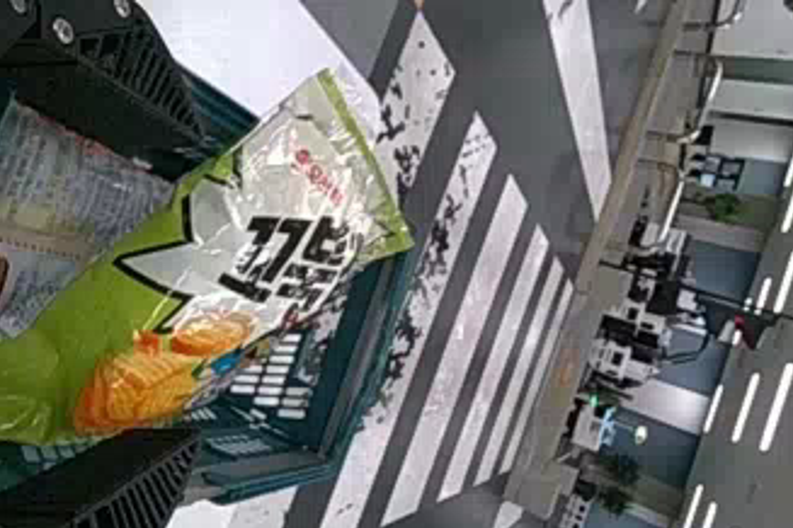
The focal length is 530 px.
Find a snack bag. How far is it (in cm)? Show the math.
Pixel: (226, 272)
Endpoints: (12, 439), (370, 154)
Size in pixels = √((370 − 12)² + (439 − 154)²) = 458 px
Physical size ≈ 21.9 cm
Distance from the camera = focal length × physical size ÷ size in pixels = 530 × 21.9 ÷ 458 = 25.3 cm
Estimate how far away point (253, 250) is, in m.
0.24
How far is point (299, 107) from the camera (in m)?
0.22
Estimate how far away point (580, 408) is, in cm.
859.2
